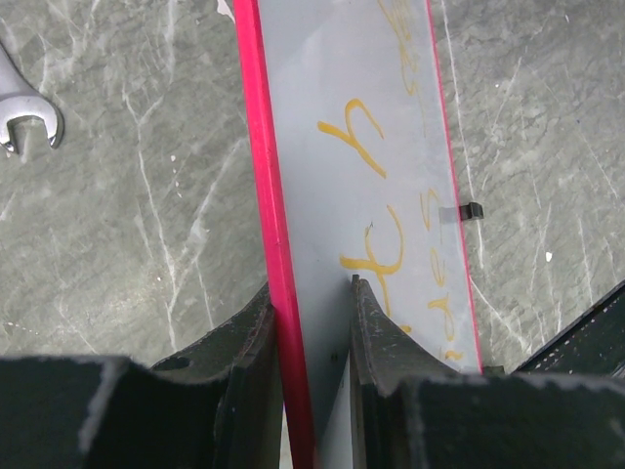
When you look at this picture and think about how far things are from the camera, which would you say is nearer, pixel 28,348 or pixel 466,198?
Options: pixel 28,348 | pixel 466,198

pixel 28,348

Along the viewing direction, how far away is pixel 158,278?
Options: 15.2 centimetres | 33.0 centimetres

33.0 centimetres

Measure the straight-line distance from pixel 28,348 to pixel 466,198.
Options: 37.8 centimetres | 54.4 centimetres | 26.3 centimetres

37.8 centimetres

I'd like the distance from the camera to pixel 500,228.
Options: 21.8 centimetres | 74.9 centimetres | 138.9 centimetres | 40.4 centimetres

40.4 centimetres

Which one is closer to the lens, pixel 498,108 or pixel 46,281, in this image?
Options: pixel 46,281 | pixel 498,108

pixel 46,281

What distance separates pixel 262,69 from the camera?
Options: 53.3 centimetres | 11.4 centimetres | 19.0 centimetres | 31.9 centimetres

11.4 centimetres

